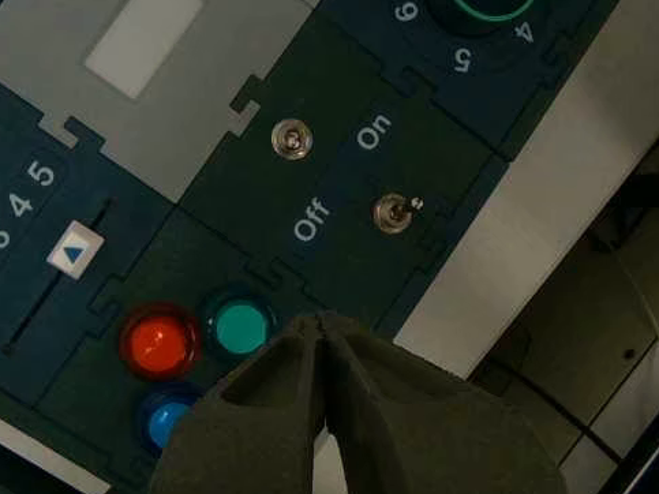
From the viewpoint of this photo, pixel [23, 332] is 22.7 centimetres away.
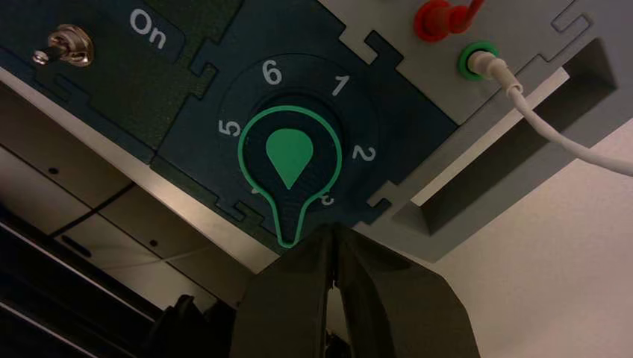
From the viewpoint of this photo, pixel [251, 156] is 12.7 centimetres away.
